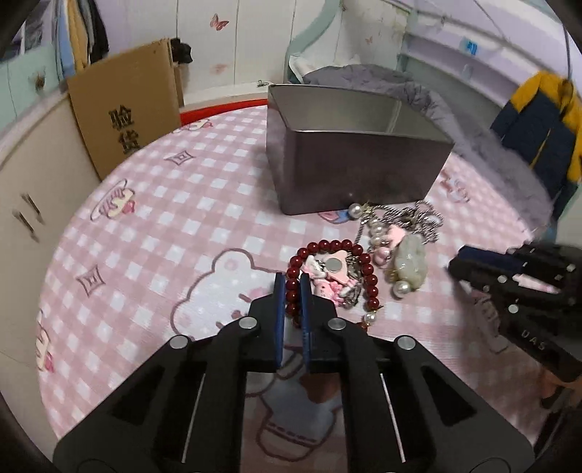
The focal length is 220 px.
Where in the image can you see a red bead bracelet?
(367,269)

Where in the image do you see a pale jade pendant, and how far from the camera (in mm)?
(411,266), 132 mm

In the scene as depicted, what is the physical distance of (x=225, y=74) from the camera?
4.131 ft

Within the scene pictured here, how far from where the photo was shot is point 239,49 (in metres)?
1.15

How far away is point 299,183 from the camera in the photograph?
14.3 centimetres

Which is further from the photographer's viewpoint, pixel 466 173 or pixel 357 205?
pixel 466 173

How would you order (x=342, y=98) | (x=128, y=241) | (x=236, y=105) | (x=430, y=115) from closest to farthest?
(x=128, y=241)
(x=342, y=98)
(x=430, y=115)
(x=236, y=105)

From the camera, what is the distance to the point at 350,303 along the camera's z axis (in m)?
0.12

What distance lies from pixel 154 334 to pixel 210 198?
0.358 feet

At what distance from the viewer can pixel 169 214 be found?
0.15 m

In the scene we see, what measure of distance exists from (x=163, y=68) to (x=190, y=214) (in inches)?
32.56

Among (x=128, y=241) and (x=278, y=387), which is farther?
(x=128, y=241)

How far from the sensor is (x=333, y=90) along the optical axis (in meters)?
0.18

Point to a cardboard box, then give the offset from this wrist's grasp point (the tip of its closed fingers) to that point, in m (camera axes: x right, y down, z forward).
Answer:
(124, 106), offset (-0.659, -0.499, 0.470)

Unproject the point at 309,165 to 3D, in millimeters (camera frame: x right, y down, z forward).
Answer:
(10, -36, 133)

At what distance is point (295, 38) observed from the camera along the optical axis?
3.959ft

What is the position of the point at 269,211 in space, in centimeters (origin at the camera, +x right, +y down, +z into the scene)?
(-1.7, -1.0, 16.5)

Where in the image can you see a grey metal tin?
(357, 171)

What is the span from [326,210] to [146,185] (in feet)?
0.53

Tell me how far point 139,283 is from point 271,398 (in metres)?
0.10

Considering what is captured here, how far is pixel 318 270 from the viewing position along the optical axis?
131mm
